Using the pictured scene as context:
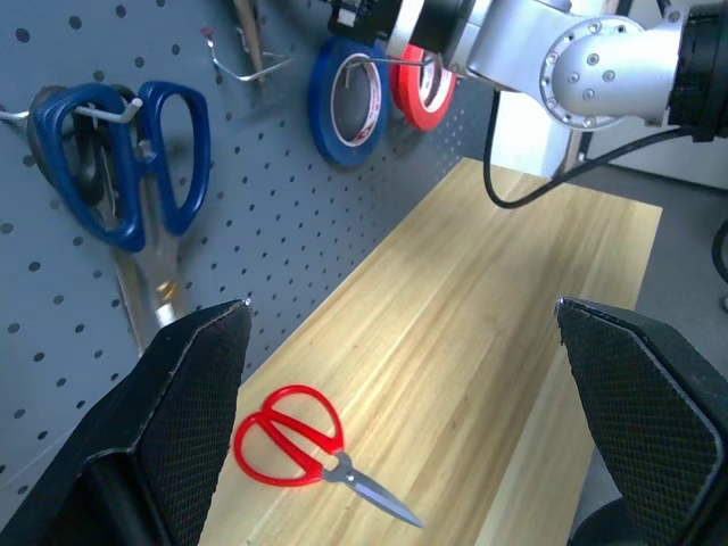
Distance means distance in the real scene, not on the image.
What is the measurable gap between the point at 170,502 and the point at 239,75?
0.899ft

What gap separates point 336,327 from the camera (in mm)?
429

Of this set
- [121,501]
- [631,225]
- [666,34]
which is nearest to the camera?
[121,501]

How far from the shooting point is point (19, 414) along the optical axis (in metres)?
0.243

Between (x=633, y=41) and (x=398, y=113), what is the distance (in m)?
0.267

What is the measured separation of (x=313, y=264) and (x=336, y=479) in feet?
0.663

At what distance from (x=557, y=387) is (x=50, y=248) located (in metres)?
0.380

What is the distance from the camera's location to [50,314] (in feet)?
0.768

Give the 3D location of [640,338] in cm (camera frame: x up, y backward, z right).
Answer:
(-1.1, -7.6, 4.8)

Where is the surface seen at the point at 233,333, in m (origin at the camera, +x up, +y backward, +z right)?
(-0.013, -0.093, -0.027)

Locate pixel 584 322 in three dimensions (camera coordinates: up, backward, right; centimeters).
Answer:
(-1.0, -9.3, 4.7)

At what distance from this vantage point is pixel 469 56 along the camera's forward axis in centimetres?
26.0

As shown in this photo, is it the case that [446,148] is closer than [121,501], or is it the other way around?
[121,501]

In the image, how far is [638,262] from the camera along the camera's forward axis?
49.4 centimetres

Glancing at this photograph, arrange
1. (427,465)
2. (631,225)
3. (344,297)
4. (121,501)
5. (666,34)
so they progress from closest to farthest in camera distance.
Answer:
(121,501) → (666,34) → (427,465) → (344,297) → (631,225)

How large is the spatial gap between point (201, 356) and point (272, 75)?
275 mm

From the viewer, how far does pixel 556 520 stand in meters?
0.300

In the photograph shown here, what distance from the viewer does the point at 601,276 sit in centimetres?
47.6

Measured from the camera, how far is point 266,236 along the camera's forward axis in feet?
1.200

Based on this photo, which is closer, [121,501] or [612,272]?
[121,501]

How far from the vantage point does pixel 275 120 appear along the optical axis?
324mm

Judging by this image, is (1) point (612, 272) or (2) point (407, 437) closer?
(2) point (407, 437)

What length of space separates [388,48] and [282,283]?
218mm
